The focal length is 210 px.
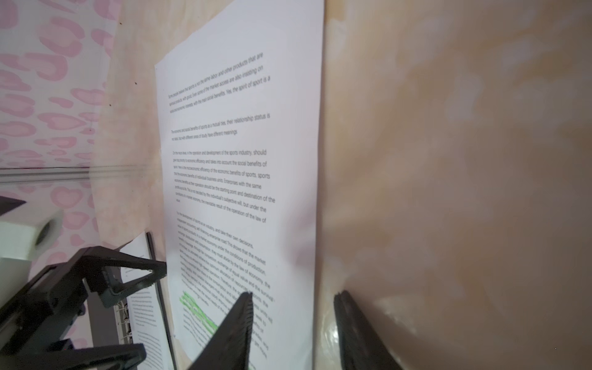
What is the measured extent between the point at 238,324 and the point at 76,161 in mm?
889

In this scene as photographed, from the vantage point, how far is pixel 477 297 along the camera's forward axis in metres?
0.065

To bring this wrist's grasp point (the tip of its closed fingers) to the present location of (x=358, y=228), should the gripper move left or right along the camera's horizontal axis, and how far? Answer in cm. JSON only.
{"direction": "right", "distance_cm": 2.8}

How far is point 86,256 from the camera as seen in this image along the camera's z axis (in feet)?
0.704

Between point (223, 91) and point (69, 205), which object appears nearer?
point (223, 91)

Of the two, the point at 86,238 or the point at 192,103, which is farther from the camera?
the point at 86,238

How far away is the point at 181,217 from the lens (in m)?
0.211

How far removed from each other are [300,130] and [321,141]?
0.014 m

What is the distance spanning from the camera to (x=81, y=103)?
0.452 meters

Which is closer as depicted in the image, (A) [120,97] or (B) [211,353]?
(B) [211,353]

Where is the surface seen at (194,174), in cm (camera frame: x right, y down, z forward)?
(-8.8, -0.8, 18.3)

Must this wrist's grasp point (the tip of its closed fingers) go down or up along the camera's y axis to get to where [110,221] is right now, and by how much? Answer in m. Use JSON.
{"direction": "down", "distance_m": 0.028}

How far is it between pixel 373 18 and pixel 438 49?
1.06 inches

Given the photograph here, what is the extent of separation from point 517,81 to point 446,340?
0.256 ft

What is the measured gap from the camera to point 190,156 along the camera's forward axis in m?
0.184

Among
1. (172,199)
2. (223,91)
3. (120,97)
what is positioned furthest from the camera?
(120,97)

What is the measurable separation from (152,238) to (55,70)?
36.3cm

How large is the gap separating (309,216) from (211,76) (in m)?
0.120

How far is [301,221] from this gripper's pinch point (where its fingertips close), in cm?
3.6

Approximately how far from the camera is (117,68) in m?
0.317

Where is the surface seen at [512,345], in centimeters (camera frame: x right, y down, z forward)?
(6.4, 4.4, 6.1)

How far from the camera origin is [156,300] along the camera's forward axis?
0.931 ft

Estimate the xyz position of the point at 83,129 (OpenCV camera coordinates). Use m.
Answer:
(-0.540, -0.134, 0.529)

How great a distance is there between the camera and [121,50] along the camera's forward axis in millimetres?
292

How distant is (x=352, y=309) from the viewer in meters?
0.079

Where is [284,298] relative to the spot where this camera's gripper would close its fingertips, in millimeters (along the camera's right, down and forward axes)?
(-5, 12, 28)

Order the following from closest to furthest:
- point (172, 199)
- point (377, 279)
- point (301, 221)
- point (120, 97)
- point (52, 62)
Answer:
point (377, 279) → point (301, 221) → point (172, 199) → point (120, 97) → point (52, 62)
